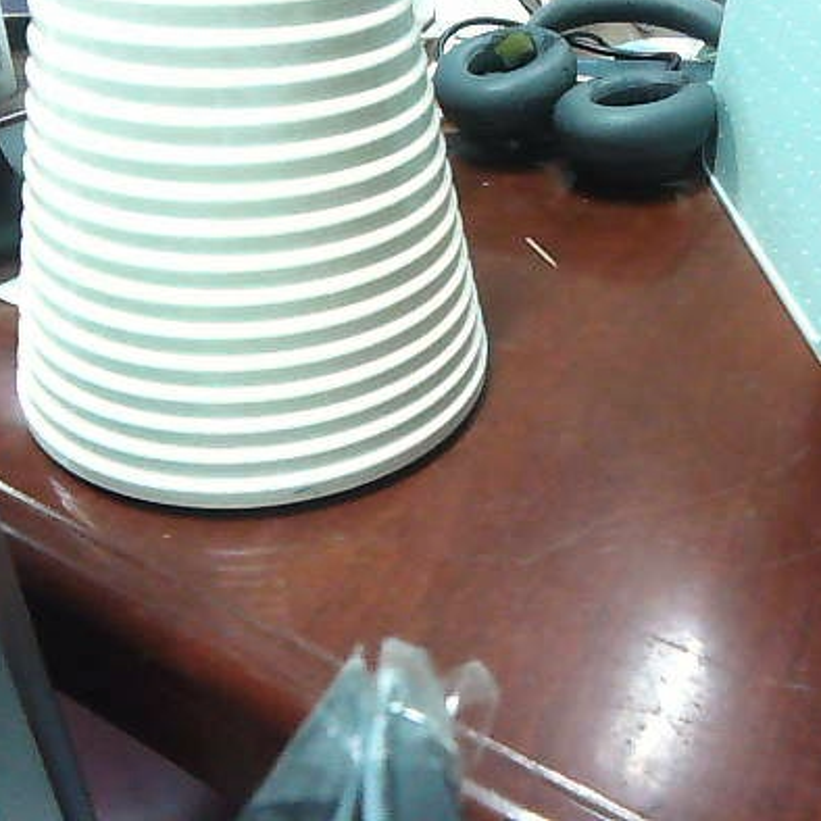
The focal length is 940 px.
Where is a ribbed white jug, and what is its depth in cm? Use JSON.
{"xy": [251, 330], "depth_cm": 27.3}
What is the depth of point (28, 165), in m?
0.29
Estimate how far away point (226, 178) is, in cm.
25.9
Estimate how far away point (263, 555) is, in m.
0.28
